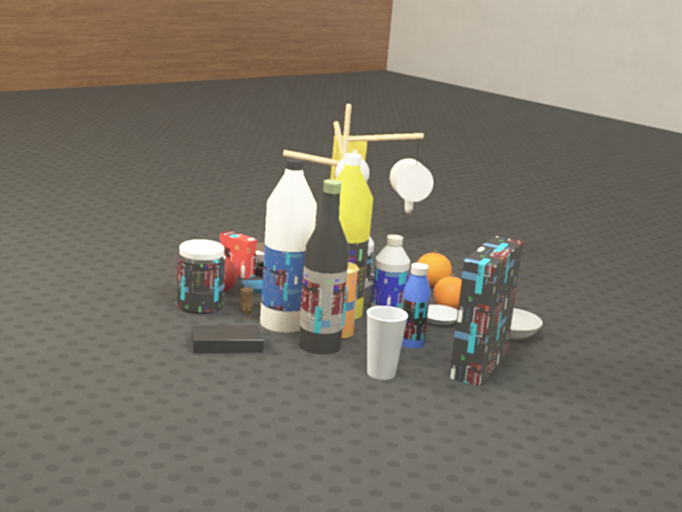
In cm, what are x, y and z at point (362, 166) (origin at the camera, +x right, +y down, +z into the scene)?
(4.4, -18.2, 206.1)

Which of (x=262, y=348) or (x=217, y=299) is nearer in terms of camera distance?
(x=262, y=348)

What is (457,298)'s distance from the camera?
1.98 meters

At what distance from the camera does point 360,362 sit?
174.4cm

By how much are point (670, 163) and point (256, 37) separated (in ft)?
6.63

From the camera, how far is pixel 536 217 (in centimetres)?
275.4

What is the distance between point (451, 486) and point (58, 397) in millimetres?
608

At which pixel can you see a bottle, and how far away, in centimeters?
(325, 279), 171.7 centimeters

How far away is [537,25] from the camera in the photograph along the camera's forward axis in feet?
15.25

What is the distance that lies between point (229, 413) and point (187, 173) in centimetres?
147.8

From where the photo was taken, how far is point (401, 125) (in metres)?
3.89

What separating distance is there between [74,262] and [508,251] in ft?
3.06

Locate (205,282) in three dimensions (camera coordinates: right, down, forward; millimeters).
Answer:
(-252, 48, 1869)

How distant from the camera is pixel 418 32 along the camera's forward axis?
16.937ft

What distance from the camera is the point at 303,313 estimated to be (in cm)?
175.9

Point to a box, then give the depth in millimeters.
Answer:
(485, 309), 1649 millimeters

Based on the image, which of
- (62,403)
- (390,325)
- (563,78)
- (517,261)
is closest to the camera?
(62,403)

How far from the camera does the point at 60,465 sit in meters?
1.35

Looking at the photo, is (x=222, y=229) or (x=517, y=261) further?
(x=222, y=229)
